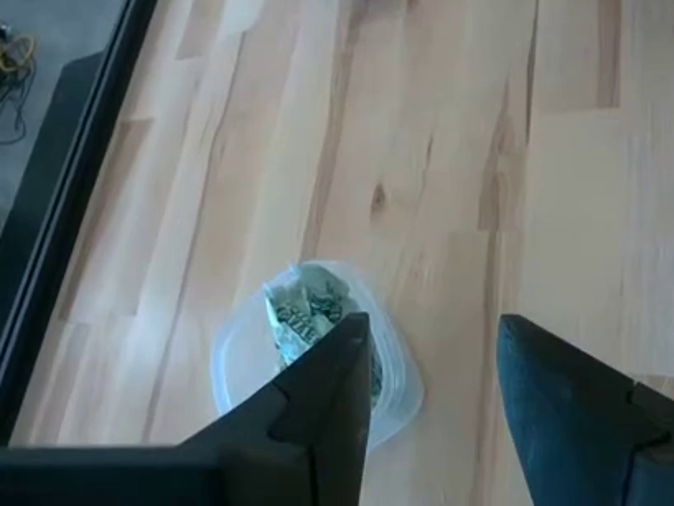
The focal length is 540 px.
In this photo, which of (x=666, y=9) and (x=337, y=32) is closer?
(x=666, y=9)

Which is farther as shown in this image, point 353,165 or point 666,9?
point 353,165

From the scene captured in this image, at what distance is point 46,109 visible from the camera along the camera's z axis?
2380mm

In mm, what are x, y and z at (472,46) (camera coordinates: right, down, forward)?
(80, -122, 306)

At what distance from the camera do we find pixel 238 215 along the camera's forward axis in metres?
0.362

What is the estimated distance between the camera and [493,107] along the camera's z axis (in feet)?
0.937

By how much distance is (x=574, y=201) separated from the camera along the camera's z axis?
0.246 meters

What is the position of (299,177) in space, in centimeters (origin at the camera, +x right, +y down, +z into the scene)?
(-2.4, -4.9, 34.5)

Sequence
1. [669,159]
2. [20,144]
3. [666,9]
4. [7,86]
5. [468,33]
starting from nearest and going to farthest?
1. [669,159]
2. [666,9]
3. [468,33]
4. [20,144]
5. [7,86]

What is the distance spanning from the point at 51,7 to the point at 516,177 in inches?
120.89

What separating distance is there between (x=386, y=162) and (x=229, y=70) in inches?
7.01

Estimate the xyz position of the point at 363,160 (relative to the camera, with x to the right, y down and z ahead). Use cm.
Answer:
(1.6, -5.6, 32.2)

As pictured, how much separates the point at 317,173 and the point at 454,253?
11.0 centimetres

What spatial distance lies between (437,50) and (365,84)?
0.167 feet

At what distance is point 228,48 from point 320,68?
10.4 centimetres

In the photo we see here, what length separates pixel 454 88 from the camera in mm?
304

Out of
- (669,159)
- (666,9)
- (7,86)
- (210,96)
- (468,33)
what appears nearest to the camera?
(669,159)

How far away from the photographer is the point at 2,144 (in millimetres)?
2481

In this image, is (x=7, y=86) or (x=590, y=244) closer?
(x=590, y=244)

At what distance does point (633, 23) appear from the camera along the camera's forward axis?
257 millimetres

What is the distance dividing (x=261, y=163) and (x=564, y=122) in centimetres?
19.7

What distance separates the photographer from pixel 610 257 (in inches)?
9.01

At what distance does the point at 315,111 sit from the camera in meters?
0.356
